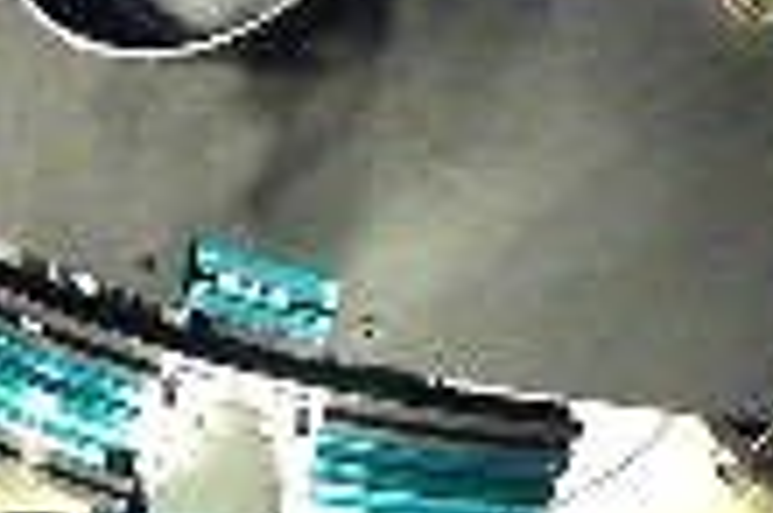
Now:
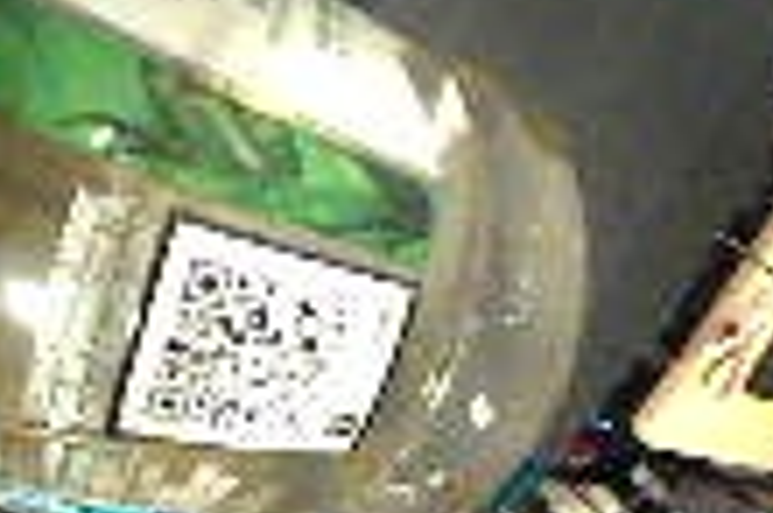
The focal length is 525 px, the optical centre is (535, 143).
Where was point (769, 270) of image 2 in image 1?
out of view
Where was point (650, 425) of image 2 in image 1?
out of view
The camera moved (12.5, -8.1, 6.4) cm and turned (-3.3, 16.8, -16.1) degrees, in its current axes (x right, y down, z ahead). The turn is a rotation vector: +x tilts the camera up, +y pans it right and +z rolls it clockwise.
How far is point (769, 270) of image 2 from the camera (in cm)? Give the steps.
In image 1: out of view, so can't triangulate
Estimated depth ≈ 60.7 cm
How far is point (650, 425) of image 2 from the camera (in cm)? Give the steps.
In image 1: out of view, so can't triangulate
Estimated depth ≈ 57.1 cm
